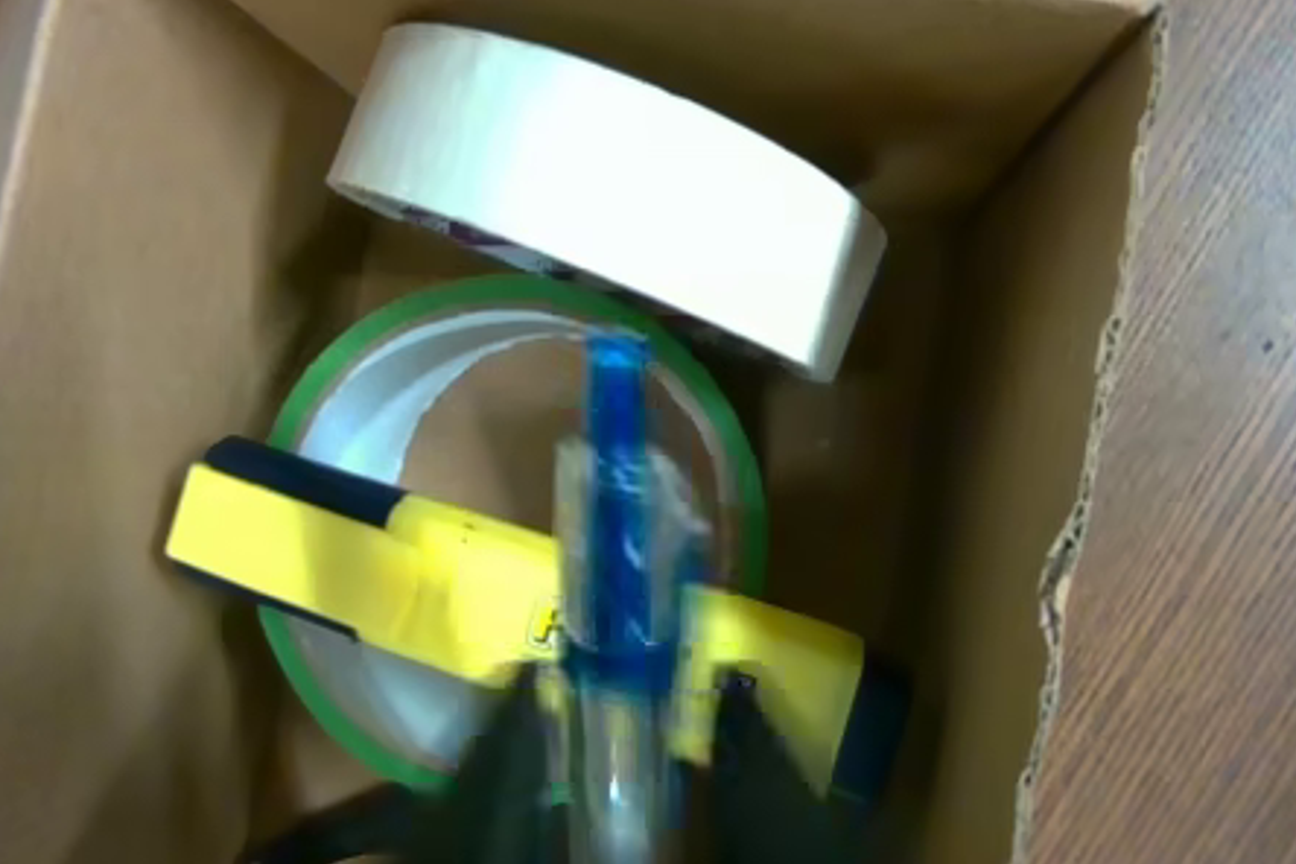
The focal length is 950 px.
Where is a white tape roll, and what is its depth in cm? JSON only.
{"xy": [518, 150], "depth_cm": 12.5}
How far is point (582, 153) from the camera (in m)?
0.123
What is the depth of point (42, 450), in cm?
14.2
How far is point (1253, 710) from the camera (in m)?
0.190
